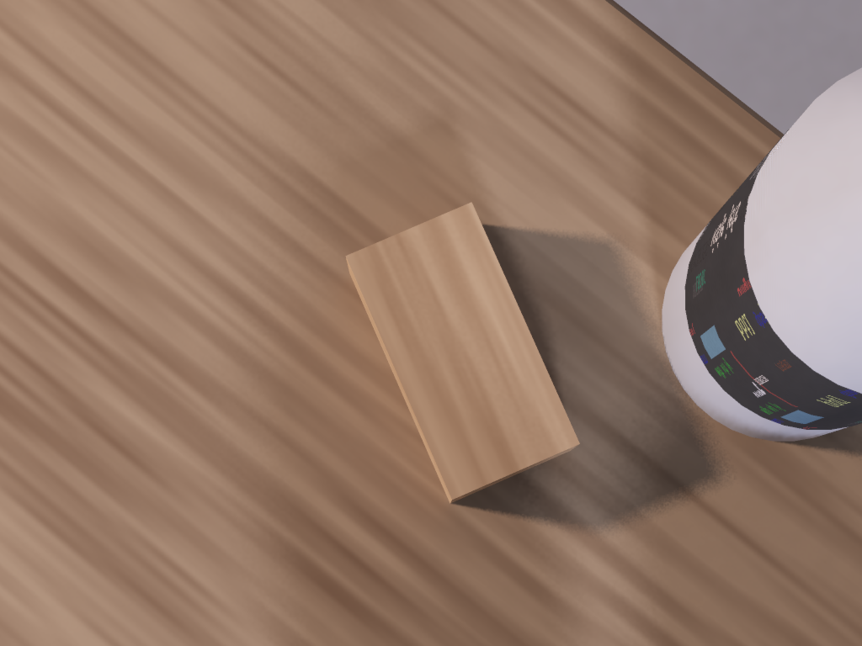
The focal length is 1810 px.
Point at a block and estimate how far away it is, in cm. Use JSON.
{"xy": [461, 352], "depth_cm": 42.6}
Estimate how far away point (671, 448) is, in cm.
45.0
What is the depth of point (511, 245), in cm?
45.6
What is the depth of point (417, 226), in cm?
43.0
